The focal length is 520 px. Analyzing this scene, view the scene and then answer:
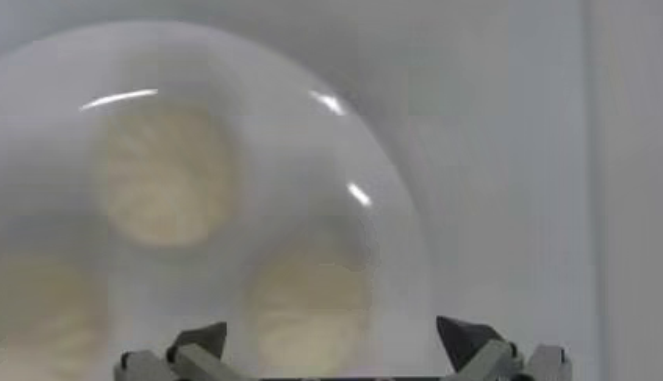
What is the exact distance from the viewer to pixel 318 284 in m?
0.34

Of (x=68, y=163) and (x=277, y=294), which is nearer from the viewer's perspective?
(x=68, y=163)

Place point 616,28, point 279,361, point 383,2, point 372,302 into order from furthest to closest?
point 616,28
point 383,2
point 372,302
point 279,361

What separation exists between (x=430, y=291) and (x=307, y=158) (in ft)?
0.46

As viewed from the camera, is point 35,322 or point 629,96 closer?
point 35,322

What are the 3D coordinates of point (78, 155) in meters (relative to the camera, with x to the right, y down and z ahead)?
(-0.143, -0.020, 0.285)

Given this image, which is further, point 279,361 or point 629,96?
point 629,96

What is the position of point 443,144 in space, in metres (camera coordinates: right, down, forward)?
(0.089, -0.037, 0.419)

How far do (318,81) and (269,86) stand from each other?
38 mm

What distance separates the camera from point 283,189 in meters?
0.34

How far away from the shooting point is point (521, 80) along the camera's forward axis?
0.46 meters

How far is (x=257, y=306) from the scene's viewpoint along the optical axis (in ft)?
1.06

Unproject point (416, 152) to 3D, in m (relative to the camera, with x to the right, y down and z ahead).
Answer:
(0.066, -0.029, 0.405)

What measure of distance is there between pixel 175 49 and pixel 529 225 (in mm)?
320

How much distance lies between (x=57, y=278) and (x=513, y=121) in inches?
14.65

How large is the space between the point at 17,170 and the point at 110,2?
0.12m

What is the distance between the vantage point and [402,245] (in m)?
0.38

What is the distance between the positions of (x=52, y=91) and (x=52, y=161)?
3.8 centimetres

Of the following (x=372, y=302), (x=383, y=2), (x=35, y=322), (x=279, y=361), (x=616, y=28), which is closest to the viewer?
(x=35, y=322)

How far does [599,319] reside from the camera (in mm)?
457

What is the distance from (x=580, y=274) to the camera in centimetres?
46.4

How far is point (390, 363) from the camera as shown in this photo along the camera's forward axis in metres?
0.36

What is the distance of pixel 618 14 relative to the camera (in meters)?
0.46
